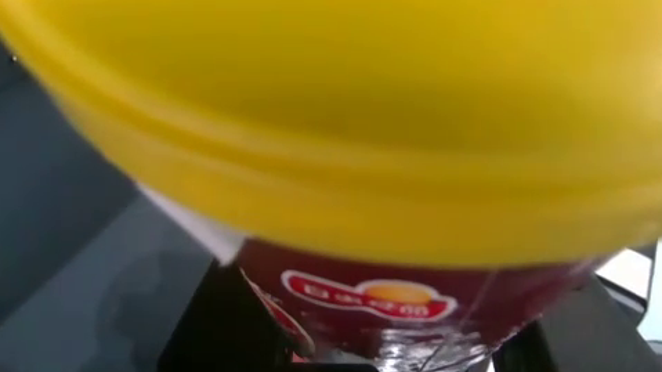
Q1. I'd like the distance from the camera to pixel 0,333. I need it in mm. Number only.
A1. 255

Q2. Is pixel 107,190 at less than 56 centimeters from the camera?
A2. yes

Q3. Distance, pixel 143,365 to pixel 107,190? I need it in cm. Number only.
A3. 12.5

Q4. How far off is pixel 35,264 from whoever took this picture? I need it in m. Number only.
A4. 0.280

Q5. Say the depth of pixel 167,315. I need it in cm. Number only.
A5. 27.0

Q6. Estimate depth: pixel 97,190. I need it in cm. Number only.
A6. 31.5

